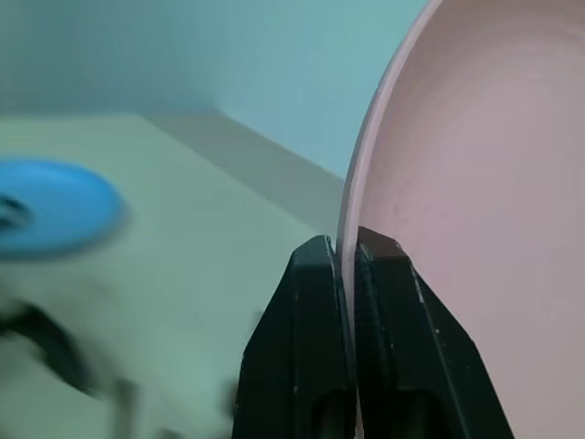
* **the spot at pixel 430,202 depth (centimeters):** 11.9
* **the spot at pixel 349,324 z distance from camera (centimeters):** 7.9
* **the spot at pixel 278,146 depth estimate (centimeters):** 87.9
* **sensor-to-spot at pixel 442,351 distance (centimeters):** 6.4
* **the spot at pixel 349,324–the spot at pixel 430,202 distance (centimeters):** 5.3
